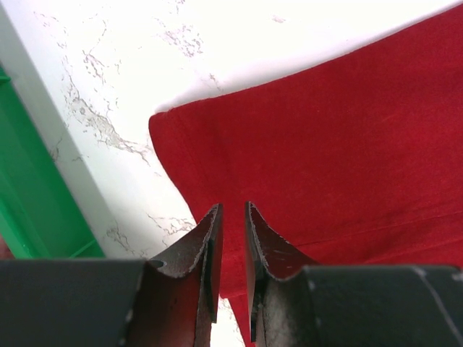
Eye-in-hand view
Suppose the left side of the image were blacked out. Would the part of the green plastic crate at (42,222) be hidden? yes
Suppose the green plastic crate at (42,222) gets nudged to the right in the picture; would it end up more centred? yes
